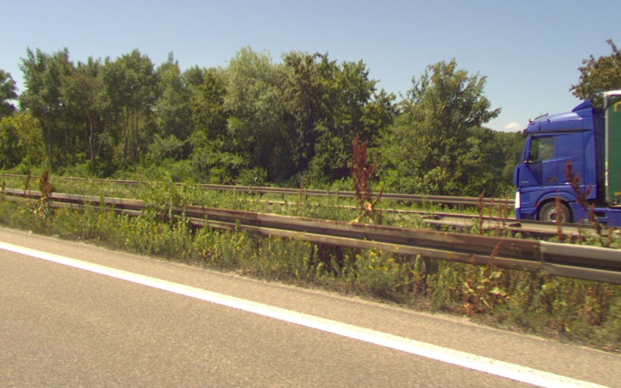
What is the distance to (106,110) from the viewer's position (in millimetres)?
55077

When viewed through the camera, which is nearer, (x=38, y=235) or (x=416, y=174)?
(x=38, y=235)

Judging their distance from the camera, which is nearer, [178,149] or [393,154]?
[393,154]

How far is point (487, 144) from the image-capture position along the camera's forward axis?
32.4 meters

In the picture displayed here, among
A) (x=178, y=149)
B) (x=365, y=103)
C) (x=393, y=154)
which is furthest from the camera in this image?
(x=178, y=149)

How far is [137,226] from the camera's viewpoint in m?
10.2

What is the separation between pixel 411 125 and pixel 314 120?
6355 mm

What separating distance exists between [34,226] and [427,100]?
30110mm

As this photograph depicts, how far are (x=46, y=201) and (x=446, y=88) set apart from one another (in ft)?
79.0

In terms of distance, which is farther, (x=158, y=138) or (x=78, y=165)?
(x=78, y=165)

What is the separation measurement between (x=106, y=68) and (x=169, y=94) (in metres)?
15.7

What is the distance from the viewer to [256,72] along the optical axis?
4178 centimetres

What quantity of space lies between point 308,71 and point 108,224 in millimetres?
30803

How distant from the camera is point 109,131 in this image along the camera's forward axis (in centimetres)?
6328

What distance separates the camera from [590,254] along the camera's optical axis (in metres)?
5.34

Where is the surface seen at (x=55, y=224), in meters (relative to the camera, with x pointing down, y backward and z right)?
(0.65, -13.64, -5.73)

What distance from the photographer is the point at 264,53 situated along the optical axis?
140ft

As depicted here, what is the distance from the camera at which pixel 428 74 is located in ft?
108

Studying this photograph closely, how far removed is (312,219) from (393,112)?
28.4 meters

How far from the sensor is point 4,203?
14404 mm

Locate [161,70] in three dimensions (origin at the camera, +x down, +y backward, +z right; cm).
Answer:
(-1266, -6257, -1563)

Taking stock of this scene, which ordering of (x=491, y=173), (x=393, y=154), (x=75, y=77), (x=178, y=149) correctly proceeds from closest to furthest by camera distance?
1. (x=491, y=173)
2. (x=393, y=154)
3. (x=178, y=149)
4. (x=75, y=77)

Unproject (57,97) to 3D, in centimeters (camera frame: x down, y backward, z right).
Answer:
(-967, -6158, -2617)
